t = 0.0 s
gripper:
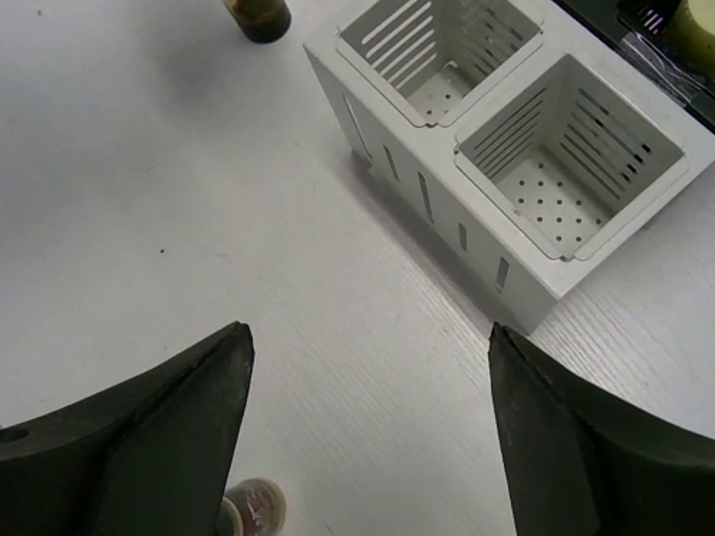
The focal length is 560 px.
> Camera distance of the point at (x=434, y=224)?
36.3 centimetres.
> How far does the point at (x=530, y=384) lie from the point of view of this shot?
10.6 centimetres.
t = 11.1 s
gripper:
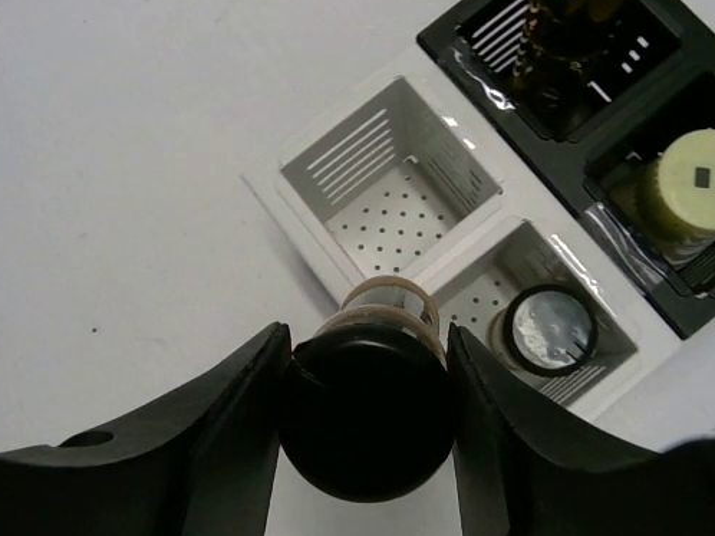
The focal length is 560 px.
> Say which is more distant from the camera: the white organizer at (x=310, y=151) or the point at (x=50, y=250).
The point at (x=50, y=250).
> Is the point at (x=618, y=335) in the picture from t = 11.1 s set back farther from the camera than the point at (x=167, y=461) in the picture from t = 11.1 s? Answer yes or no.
Yes.
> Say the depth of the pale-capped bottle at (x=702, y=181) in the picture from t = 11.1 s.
23.7 centimetres.
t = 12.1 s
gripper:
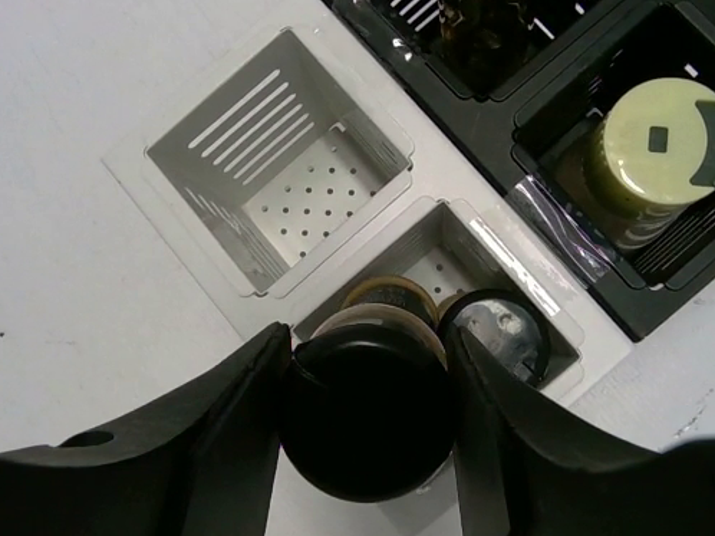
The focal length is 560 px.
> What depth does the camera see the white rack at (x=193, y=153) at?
24.7 centimetres.
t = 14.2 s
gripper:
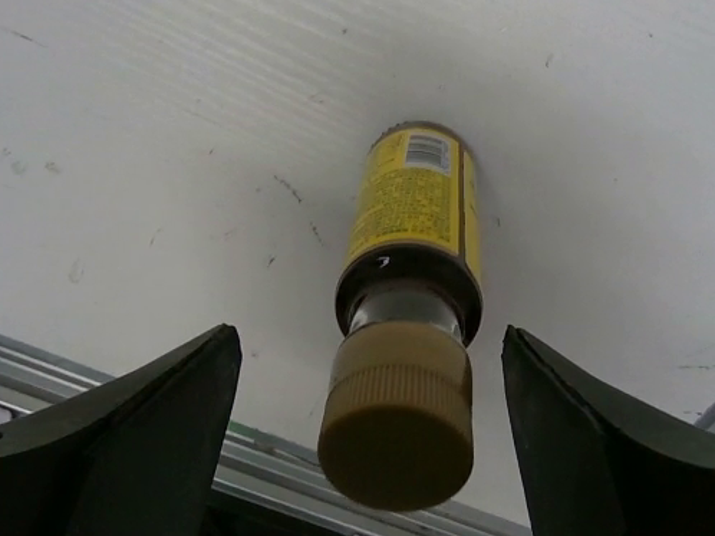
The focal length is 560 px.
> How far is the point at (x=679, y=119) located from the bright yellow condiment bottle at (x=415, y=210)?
12.8 centimetres.
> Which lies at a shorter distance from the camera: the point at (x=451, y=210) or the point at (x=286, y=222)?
The point at (x=451, y=210).
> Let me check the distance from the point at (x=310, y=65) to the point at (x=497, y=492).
25.0 centimetres.
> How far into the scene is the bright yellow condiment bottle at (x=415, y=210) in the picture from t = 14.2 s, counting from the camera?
14.9 centimetres.
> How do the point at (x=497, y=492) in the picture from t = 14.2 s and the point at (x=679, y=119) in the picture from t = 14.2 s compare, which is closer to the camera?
The point at (x=679, y=119) in the picture from t = 14.2 s.
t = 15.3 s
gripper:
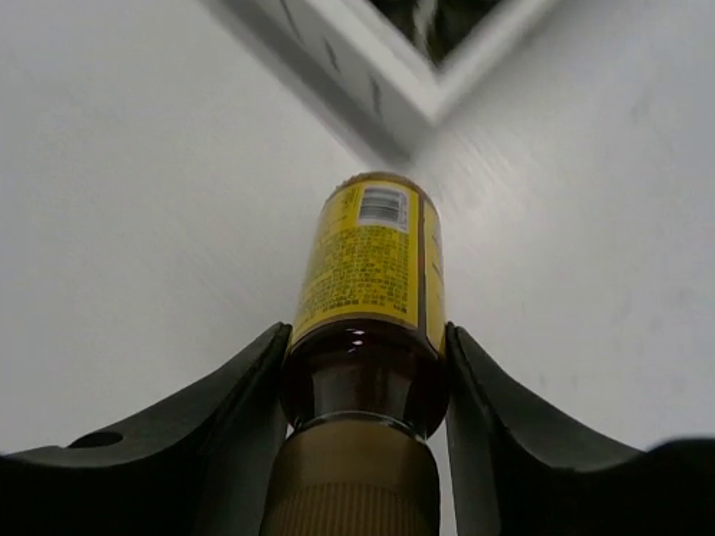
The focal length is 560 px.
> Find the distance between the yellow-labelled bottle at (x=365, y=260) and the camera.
14.8 centimetres.
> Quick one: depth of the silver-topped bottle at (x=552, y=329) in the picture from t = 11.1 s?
24.4 centimetres.
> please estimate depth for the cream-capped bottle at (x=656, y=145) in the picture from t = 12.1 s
19.2 centimetres.
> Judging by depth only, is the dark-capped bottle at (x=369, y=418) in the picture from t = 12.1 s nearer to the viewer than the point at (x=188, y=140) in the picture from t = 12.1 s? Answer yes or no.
Yes.
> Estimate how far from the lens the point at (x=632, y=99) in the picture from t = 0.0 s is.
25.7 centimetres.
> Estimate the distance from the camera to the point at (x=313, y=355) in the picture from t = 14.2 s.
28.3 centimetres.
